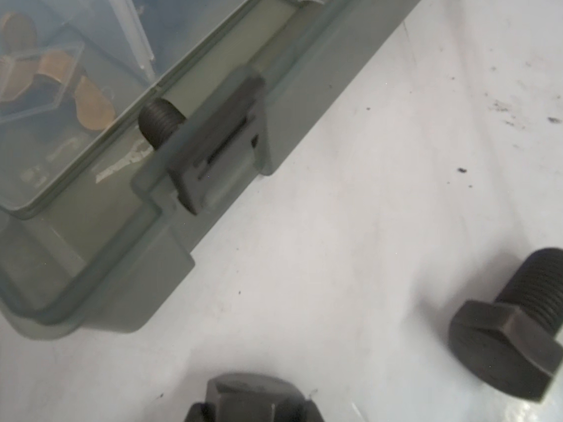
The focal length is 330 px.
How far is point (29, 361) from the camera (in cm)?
11.0
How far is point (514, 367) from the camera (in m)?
0.083
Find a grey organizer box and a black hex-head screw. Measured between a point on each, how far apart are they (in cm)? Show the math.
Grey organizer box: pixel (49, 194), depth ≈ 12.3 cm
Black hex-head screw: pixel (503, 343), depth ≈ 8.1 cm
Offset in the image plane ≈ 14.2 cm
Depth offset = 12.3 - 8.1 = 4.2 cm
Distance = sqrt(offset in the image plane^2 + depth offset^2) = sqrt(14.2^2 + 4.2^2) = 14.8 cm
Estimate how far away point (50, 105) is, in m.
0.105
